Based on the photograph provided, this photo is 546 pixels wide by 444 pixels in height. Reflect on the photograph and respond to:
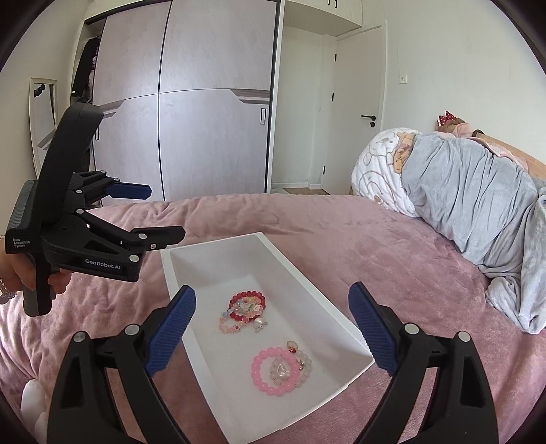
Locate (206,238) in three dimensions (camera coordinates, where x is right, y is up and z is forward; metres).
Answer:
(-0.163, -0.027, 0.499)

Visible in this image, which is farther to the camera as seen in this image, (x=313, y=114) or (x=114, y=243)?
(x=313, y=114)

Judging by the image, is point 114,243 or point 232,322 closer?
point 114,243

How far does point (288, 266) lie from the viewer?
308 mm

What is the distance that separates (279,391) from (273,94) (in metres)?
1.839

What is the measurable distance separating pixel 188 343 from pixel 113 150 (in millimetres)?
1848

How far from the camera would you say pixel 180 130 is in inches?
55.83

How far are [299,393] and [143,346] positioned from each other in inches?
9.75

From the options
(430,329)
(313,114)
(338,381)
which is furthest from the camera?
(313,114)

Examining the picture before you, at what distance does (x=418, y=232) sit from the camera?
0.648 meters

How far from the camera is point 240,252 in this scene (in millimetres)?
382

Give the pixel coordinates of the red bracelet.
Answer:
(246, 300)

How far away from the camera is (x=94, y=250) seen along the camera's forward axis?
0.343 feet

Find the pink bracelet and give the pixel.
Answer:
[273,371]

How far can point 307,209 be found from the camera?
669 millimetres

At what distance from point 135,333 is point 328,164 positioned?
8.719ft

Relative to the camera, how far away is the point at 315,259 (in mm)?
479

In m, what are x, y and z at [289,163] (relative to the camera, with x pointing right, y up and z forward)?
(0.203, 0.772, 2.480)

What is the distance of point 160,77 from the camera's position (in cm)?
114.8
